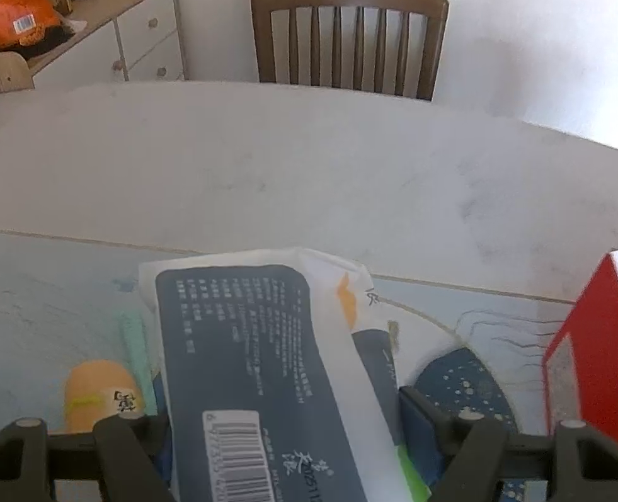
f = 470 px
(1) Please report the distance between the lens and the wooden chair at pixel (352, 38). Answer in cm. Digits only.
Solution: 105.9
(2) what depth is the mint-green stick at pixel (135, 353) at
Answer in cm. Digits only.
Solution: 29.8
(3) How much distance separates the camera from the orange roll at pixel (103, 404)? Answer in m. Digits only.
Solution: 0.224
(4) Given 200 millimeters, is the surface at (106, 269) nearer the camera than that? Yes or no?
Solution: no
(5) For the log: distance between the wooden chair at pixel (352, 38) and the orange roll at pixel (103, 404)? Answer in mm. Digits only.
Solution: 1047
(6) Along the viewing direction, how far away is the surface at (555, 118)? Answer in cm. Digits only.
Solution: 112.2
